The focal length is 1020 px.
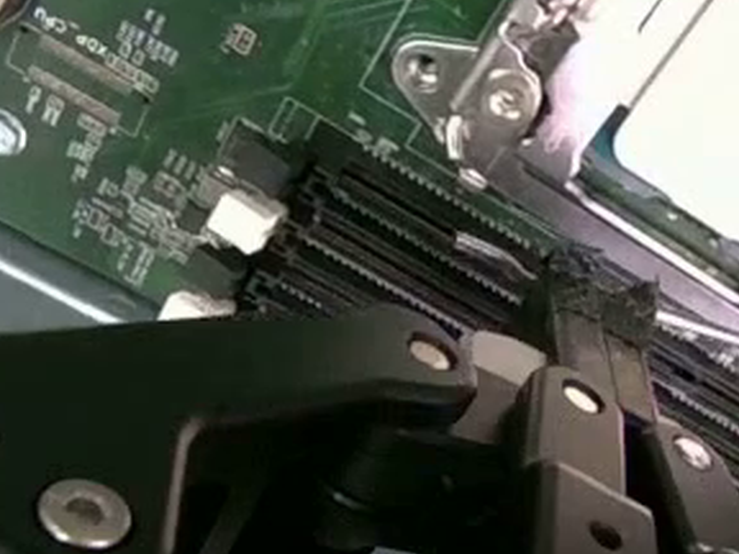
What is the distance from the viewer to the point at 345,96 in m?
0.162

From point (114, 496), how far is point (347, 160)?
0.094 meters

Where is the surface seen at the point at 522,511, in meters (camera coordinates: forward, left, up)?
(0.091, -0.014, -0.021)

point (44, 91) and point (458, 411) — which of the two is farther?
point (44, 91)

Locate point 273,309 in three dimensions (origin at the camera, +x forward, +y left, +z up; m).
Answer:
(0.177, 0.016, -0.006)

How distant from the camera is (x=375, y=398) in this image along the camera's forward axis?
0.101 metres

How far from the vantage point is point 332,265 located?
0.172m

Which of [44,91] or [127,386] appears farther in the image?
[44,91]

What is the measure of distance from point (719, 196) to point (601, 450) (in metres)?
0.061

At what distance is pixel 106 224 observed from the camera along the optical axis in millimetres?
181

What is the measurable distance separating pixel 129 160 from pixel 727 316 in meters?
0.102

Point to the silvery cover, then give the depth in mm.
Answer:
(550,16), 145 mm

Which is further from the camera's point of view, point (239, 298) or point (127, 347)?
point (239, 298)

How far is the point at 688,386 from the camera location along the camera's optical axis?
17.4 centimetres

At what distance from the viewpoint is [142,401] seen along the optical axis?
0.087m

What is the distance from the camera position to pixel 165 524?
7.5 cm

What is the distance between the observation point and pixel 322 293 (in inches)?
6.88
